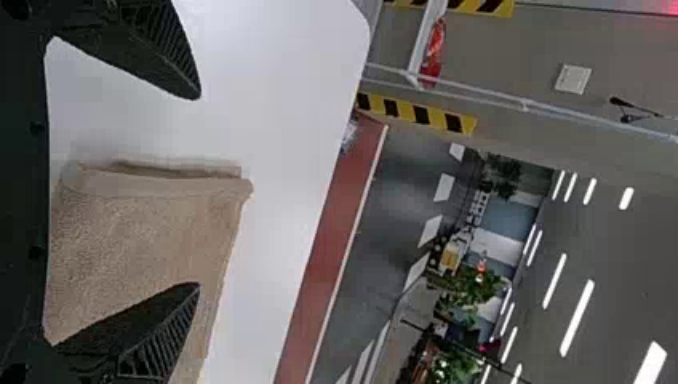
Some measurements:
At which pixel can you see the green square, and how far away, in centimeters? No green square in view
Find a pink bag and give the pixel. Pink bag not found
